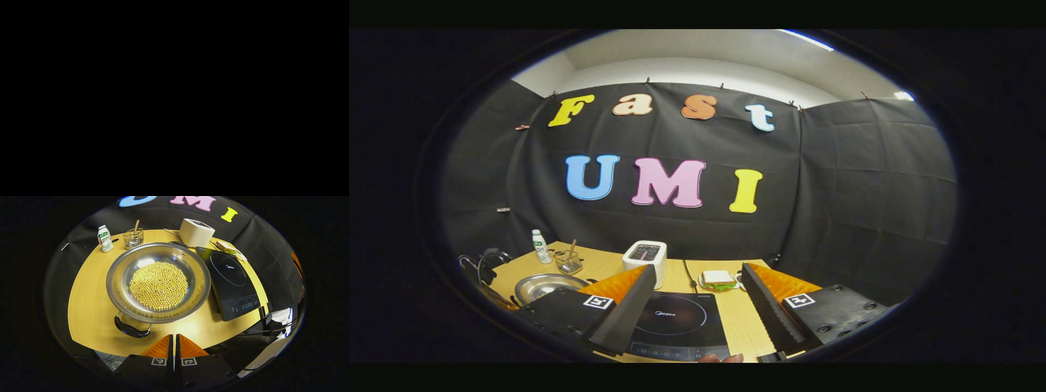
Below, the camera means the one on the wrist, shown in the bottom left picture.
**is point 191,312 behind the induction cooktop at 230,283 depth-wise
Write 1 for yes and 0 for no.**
0

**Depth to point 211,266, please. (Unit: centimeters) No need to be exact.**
28 cm

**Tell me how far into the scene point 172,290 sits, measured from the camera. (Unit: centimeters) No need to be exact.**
26 cm

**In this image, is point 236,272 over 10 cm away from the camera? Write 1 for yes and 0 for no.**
1

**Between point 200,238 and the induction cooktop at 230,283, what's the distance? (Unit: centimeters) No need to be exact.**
27 cm

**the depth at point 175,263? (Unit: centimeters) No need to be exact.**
29 cm

